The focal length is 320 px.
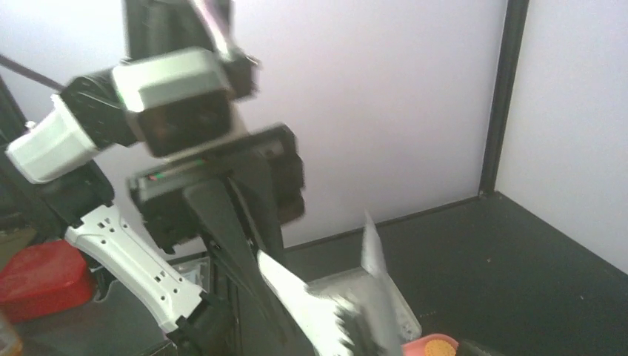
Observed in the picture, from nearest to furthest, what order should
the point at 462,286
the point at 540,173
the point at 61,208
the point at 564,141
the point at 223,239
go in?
1. the point at 223,239
2. the point at 61,208
3. the point at 462,286
4. the point at 564,141
5. the point at 540,173

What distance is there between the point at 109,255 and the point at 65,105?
9.07 inches

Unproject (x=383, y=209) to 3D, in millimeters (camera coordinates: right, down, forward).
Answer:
(198, 83, 874)

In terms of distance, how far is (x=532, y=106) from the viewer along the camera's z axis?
72.4cm

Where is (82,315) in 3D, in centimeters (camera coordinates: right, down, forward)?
(-47.6, 28.5, 66.3)

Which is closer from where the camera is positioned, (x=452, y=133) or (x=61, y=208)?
(x=61, y=208)

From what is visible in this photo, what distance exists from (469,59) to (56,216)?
0.830m

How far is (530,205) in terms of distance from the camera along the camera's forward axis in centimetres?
79.4

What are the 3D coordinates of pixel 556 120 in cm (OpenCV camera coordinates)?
(52.2, -12.4, 67.3)

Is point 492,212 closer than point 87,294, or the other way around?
point 87,294

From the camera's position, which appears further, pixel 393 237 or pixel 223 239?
pixel 393 237

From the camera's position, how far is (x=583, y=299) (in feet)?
1.837

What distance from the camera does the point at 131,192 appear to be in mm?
176

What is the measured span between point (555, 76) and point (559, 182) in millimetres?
230

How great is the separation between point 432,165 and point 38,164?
796 millimetres

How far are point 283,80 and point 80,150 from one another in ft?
1.365

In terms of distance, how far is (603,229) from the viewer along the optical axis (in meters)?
0.634

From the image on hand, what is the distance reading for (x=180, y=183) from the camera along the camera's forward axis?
0.170 m

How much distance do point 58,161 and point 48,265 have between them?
523mm

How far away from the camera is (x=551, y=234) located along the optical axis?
2.312 ft

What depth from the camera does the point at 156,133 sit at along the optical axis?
0.455 feet

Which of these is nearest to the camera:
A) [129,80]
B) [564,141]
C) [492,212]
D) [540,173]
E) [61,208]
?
[129,80]

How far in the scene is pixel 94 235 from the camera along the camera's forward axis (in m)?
0.420
